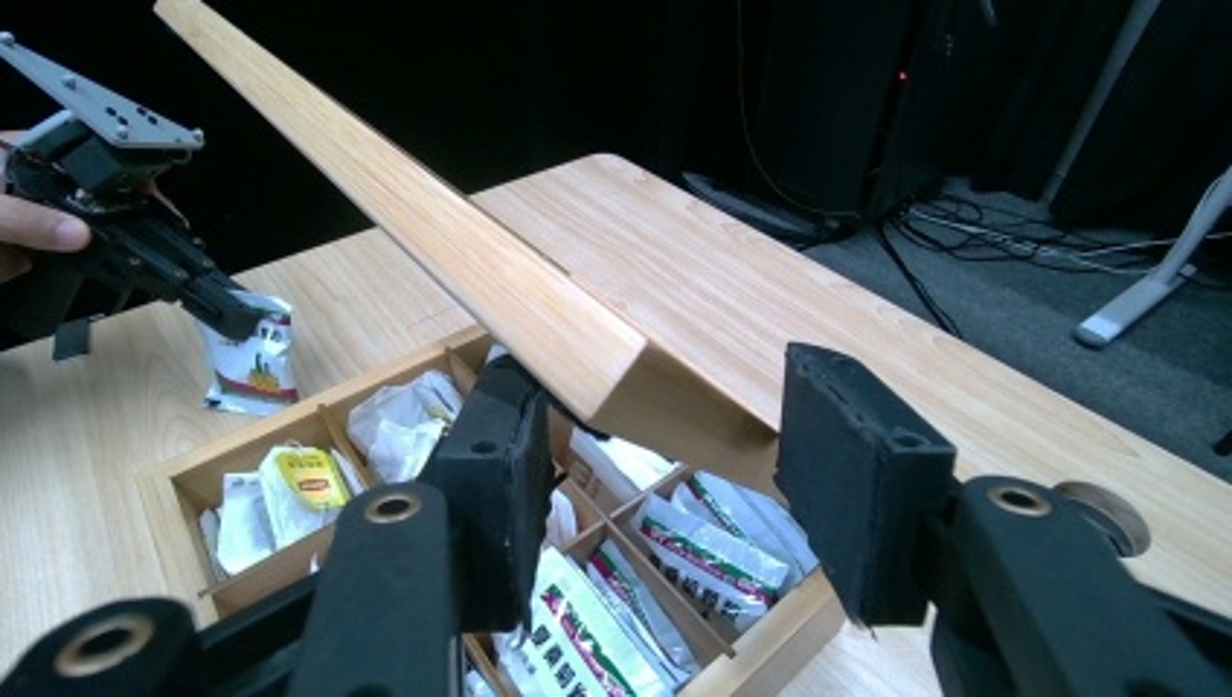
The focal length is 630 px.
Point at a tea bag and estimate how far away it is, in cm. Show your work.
Pixel: (251, 361)
Endpoints: (206, 354), (287, 348)
Apparent span = √((287 − 206)² + (354 − 348)²) = 81 px
Real span ≈ 5.3 cm
Distance = focal length × real span / apparent span = 630 × 5.3 / 81 = 41.2 cm
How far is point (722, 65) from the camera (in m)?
1.611
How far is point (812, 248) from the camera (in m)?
1.782
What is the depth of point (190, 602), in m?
0.232
